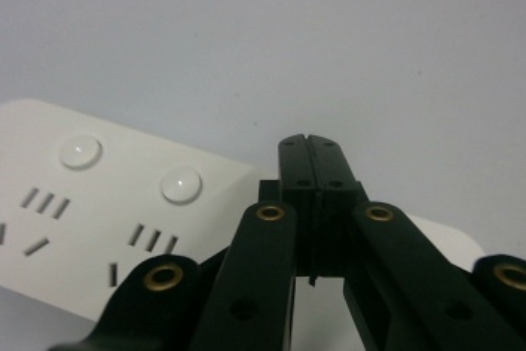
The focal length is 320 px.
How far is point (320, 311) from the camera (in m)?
0.092
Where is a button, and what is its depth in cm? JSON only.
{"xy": [182, 180], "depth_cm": 12.0}
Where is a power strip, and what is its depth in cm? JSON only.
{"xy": [97, 197], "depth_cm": 11.7}
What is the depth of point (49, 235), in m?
0.109
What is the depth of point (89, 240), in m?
0.109
